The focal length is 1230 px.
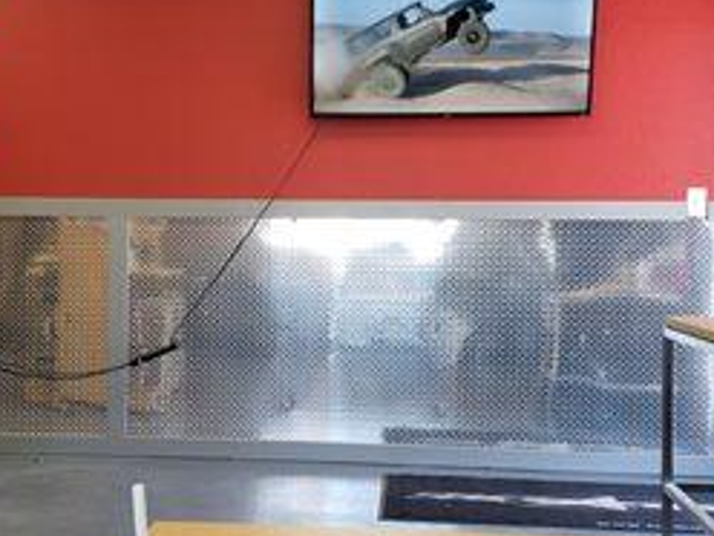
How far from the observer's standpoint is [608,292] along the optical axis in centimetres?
592

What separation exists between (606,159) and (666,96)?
40 cm

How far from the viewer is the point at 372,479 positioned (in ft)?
18.3

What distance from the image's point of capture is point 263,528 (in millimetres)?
1715

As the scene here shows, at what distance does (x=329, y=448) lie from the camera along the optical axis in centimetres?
593

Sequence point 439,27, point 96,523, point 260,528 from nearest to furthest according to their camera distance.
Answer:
point 260,528
point 96,523
point 439,27

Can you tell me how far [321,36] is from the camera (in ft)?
19.3

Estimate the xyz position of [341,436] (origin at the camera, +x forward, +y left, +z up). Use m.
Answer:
(5.95, 0.08, -0.81)

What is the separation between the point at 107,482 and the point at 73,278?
3.66ft

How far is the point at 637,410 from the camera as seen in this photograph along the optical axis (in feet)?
19.4

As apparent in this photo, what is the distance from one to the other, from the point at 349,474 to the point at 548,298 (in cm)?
125

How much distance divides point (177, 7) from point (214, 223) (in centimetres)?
107

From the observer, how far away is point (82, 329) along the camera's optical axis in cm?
597

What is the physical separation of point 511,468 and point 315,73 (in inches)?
81.8

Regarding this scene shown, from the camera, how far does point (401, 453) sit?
5890mm

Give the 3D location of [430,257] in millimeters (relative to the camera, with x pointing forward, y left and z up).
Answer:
(5951, -345, 48)

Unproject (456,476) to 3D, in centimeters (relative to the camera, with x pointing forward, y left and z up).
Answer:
(571, -45, -95)

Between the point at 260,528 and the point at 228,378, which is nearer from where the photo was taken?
the point at 260,528

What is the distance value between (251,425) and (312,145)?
4.55ft

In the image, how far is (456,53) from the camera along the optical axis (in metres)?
5.85

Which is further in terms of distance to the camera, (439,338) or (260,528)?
(439,338)

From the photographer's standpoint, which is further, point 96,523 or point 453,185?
point 453,185

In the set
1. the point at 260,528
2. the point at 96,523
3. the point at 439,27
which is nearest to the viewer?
the point at 260,528
